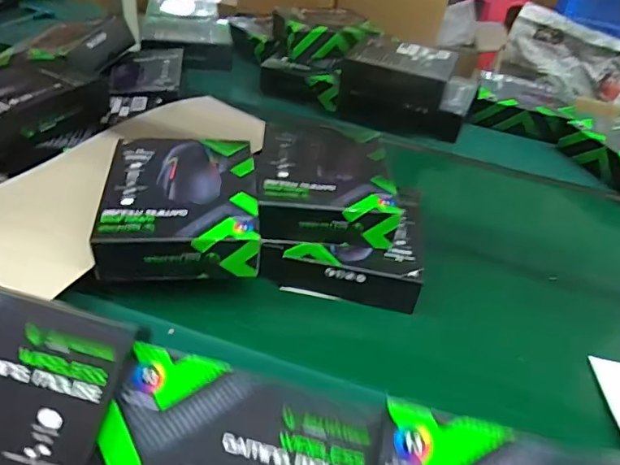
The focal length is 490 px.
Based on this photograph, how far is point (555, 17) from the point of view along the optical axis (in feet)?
4.697

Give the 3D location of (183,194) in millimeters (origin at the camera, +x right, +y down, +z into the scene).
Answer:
(-132, -39, 511)

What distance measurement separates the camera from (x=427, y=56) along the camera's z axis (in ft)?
2.895

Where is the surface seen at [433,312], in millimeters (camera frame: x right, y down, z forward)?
(279, 181, 1108)

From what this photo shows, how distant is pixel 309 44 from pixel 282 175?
1.590ft

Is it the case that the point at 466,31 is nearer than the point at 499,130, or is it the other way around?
the point at 499,130

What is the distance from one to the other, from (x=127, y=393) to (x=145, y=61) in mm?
703

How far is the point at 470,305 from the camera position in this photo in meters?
1.079

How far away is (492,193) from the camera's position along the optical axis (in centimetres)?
101.2

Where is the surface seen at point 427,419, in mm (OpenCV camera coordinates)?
(60, 96, 252)

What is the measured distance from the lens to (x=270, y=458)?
10.86 inches

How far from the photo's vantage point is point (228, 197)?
0.519 metres

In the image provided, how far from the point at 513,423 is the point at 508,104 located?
2.106ft

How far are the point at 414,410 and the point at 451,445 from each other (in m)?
0.024

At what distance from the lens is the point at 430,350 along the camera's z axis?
110.3 centimetres

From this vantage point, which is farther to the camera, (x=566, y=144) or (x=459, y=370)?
(x=459, y=370)

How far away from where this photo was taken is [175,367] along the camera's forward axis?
0.299 meters

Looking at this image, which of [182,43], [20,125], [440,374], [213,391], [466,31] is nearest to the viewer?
[213,391]

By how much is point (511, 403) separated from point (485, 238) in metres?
0.347

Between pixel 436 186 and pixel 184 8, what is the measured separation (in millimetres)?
689

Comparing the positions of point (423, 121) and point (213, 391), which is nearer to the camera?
point (213, 391)

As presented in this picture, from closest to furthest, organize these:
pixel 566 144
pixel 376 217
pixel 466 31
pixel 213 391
pixel 213 391
pixel 376 217
pixel 566 144
pixel 466 31

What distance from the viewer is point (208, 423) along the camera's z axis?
28.8 cm
